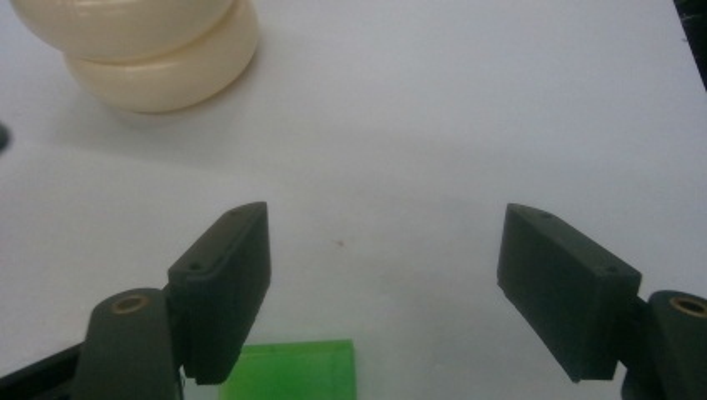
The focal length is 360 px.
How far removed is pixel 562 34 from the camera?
0.211 metres

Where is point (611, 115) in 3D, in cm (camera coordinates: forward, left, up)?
(17.9, -12.9, 4.3)

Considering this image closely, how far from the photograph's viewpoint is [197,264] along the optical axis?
70mm

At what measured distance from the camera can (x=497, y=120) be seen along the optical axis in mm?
181

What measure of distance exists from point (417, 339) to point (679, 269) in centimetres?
10.7

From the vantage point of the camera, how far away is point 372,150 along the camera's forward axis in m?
0.175

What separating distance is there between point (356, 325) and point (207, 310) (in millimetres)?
78

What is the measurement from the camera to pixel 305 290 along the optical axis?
0.143m

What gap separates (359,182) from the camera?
166mm

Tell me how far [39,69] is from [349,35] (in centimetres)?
19.3

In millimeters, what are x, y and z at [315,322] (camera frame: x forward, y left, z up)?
(137, 14, -46)

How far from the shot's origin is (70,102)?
20.5cm

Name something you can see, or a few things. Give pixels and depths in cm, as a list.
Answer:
- green cap (287, 370): 11.7 cm

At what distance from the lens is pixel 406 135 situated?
0.586 ft

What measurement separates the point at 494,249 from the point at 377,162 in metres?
0.064

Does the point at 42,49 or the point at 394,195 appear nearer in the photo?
the point at 394,195

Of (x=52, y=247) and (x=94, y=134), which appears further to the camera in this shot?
(x=94, y=134)

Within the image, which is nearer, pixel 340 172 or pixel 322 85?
pixel 340 172
